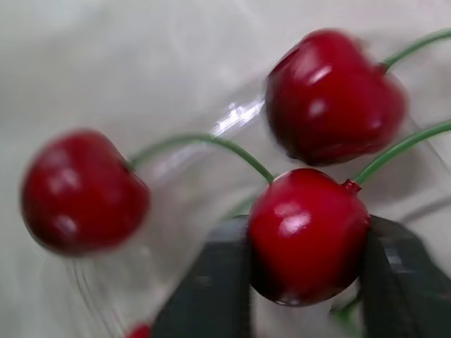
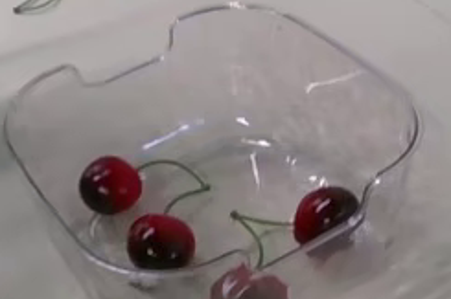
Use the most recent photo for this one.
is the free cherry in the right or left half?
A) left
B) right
A) left
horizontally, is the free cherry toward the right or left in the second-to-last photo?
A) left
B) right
B) right
